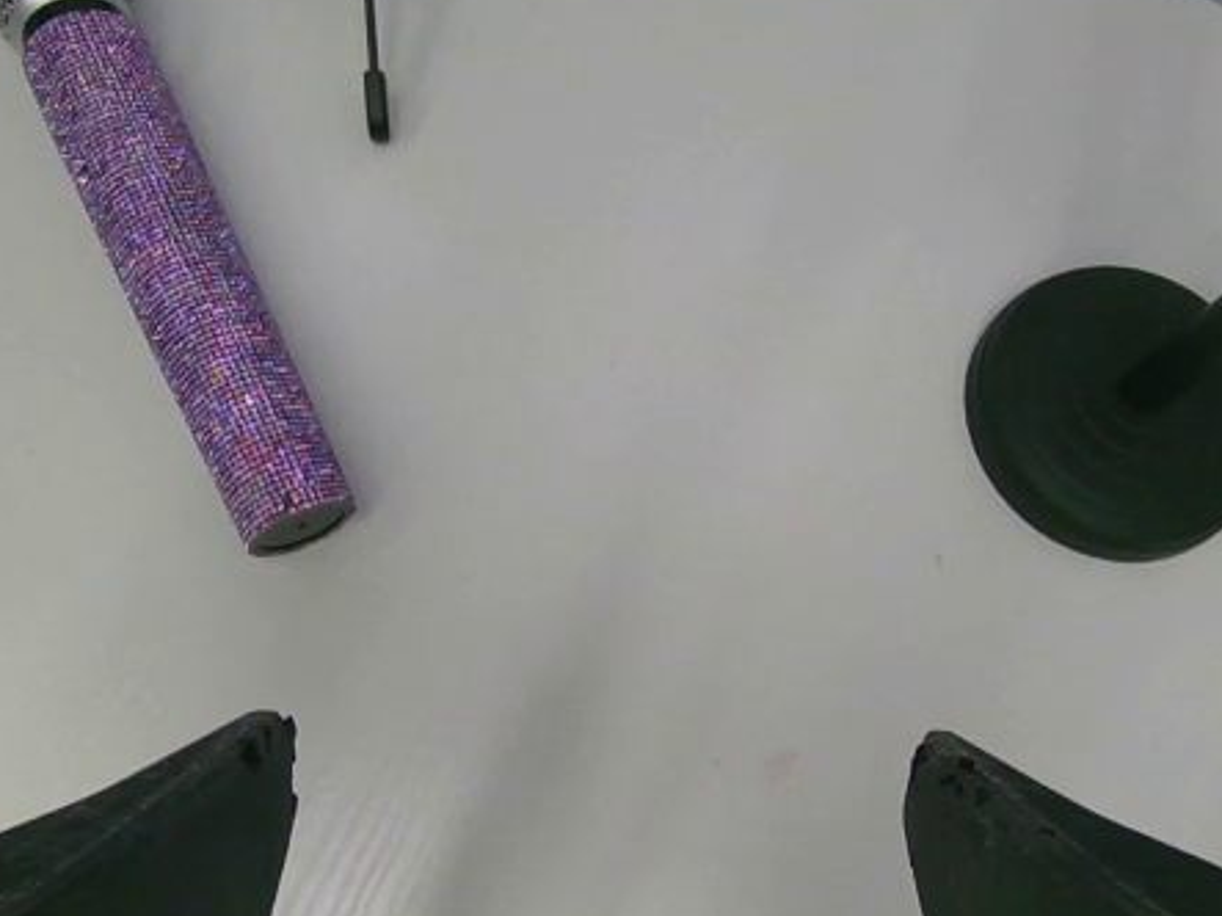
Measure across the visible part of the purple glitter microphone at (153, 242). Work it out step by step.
Actual size ≈ 3.8 cm
Endpoints: (113, 262), (222, 209)
Size in the image = √((222 − 113)² + (262 − 209)²) = 121 px
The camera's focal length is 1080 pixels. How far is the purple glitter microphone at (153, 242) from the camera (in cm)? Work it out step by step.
Distance from the camera = focal length × actual size ÷ size in the image = 1080 × 3.8 ÷ 121 = 33.9 cm
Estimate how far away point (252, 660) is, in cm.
33.7
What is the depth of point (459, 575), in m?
0.350
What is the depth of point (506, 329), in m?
0.373
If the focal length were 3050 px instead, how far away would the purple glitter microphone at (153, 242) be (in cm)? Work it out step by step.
Distance from the camera = focal length × actual size ÷ size in the image = 3050 × 3.8 ÷ 121 = 95.8 cm
